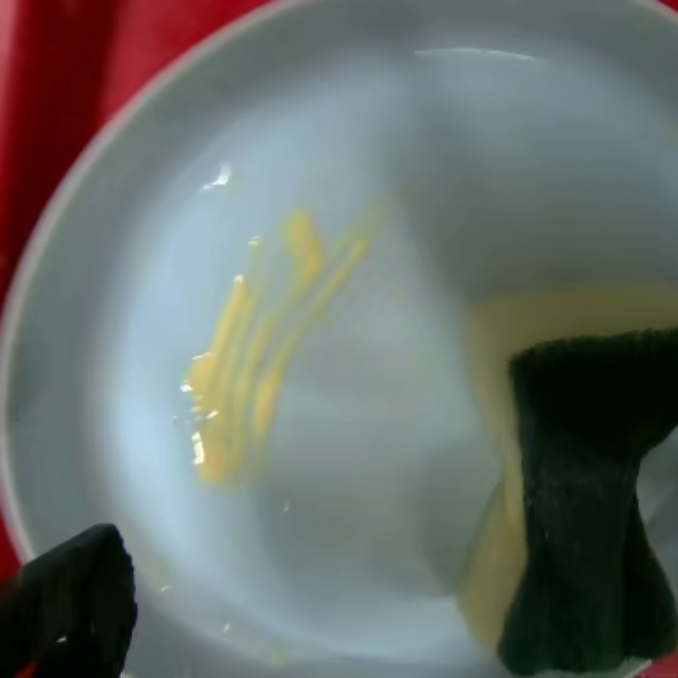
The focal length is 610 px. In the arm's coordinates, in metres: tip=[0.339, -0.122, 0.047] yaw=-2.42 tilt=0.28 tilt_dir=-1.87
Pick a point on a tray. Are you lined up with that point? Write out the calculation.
Tray: at (81, 49)
Going straight down, the gripper lands at: (354, 410)
Error right in the image: about -0.048 m
Error up in the image: about 0.077 m
Image right, in the arm's axes = (cos(yaw), sin(yaw)) = (cos(-2.42), sin(-2.42)) = (-0.751, -0.661)
Image up, in the arm's axes = (-sin(yaw), cos(yaw)) = (0.661, -0.751)
Move = error right * image right + error up * image up = -0.048 * (-0.751, -0.661) + 0.077 * (0.661, -0.751) = (0.087, -0.026) m
New position = tip + move = (0.339, -0.122) + (0.087, -0.026) = (0.426, -0.148) m
Length of the move = sqrt(0.087^2 + (-0.026)^2) = 0.091 m
Lined up (within 0.02 m)? 0.091 >= 0.02, so no
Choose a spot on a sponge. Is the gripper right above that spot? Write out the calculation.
Sponge: at (609, 388)
Going straight down, the gripper lands at: (354, 410)
Error right in the image: about 0.045 m
Error up in the image: about 0.016 m
Image right, in the arm's axes = (cos(yaw), sin(yaw)) = (cos(-2.42), sin(-2.42)) = (-0.751, -0.661)
Image up, in the arm's axes = (-sin(yaw), cos(yaw)) = (0.661, -0.751)
Move = error right * image right + error up * image up = 0.045 * (-0.751, -0.661) + 0.016 * (0.661, -0.751) = (-0.023, -0.042) m
New position = tip + move = (0.339, -0.122) + (-0.023, -0.042) = (0.316, -0.164) m
Length of the move = sqrt((-0.023)^2 + (-0.042)^2) = 0.048 m
Lined up (within 0.02 m)? 0.048 >= 0.02, so no
